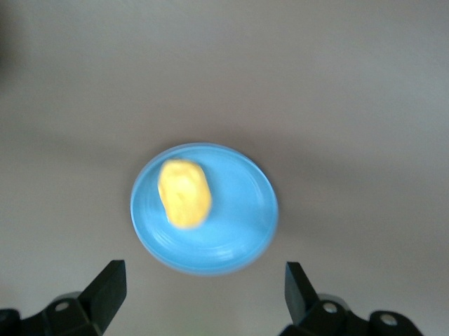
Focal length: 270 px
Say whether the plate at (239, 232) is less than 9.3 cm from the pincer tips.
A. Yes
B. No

B.

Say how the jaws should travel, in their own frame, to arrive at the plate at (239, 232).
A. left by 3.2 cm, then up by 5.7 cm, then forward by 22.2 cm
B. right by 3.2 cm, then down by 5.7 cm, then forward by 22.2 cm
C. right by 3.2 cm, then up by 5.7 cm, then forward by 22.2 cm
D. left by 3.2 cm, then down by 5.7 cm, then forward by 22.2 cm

B.

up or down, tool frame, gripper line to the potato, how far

Up by 1.2 cm.

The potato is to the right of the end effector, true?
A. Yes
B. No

B.

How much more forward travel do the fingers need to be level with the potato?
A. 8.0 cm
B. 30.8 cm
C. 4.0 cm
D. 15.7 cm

D.

